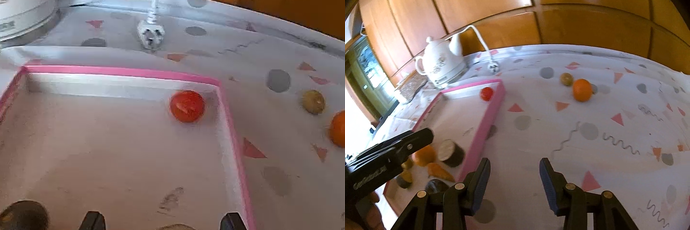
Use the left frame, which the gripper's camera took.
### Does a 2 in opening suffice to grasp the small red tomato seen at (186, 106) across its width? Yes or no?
yes

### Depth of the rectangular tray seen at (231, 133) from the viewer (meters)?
I'd say 0.218 m.

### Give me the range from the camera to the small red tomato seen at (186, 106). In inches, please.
It's about 9.7 in away.

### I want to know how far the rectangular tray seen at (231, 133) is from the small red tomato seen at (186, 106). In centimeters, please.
That's roughly 4.8 cm.

